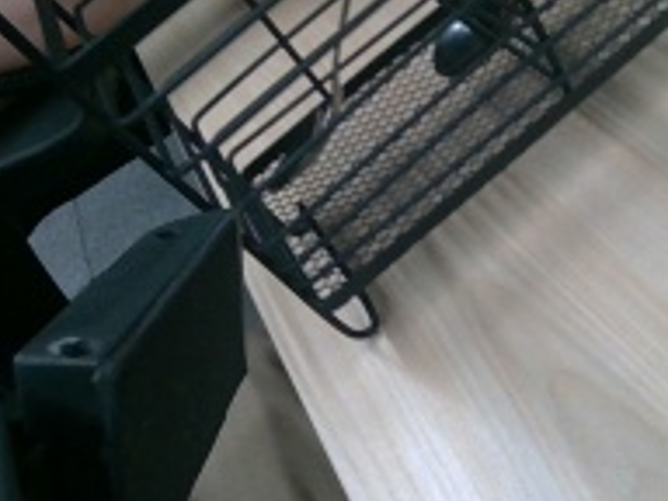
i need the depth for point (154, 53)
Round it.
Somewhere near 45cm.
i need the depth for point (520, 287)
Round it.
Somewhere near 23cm.
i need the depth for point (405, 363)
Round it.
Somewhere near 24cm.
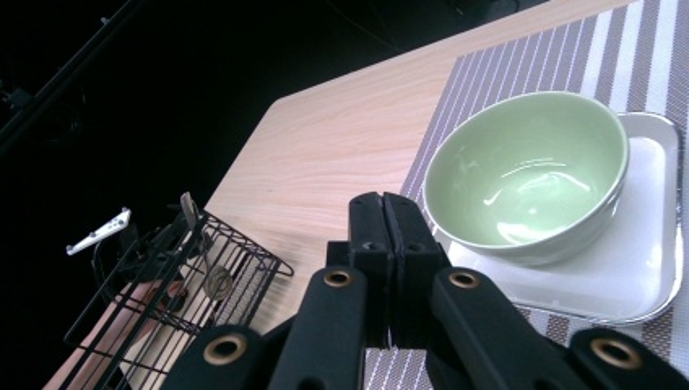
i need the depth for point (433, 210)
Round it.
Somewhere near 25cm.
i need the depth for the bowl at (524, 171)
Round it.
Somewhere near 27cm.
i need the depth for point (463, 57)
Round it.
Somewhere near 45cm.
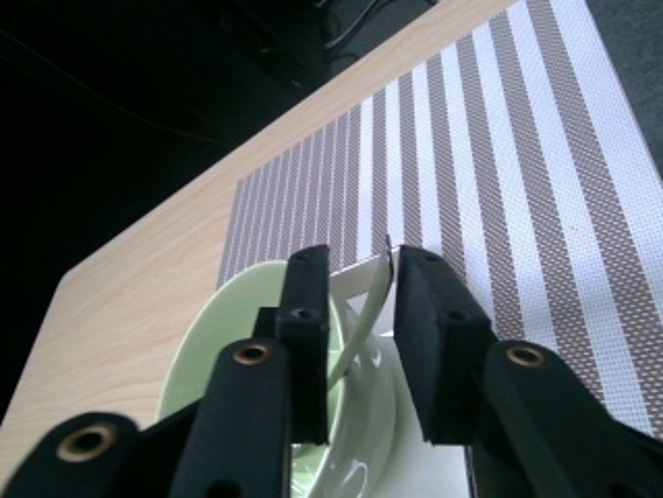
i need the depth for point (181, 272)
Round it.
Somewhere near 44cm.
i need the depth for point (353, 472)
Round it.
Somewhere near 16cm.
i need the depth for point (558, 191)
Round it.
Somewhere near 20cm.
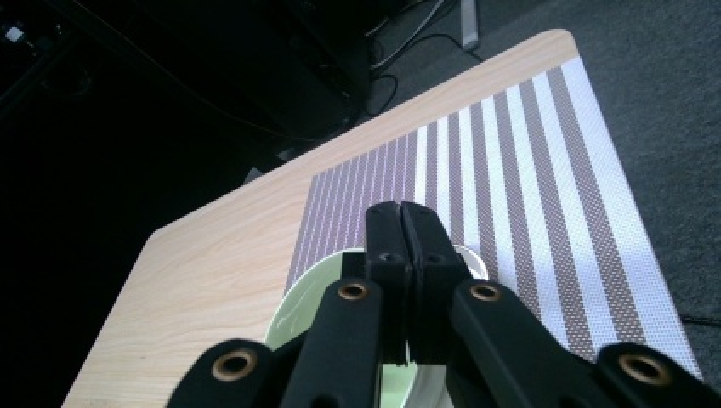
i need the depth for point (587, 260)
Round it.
Somewhere near 21cm.
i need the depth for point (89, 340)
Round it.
Somewhere near 114cm.
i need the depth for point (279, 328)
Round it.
Somewhere near 25cm.
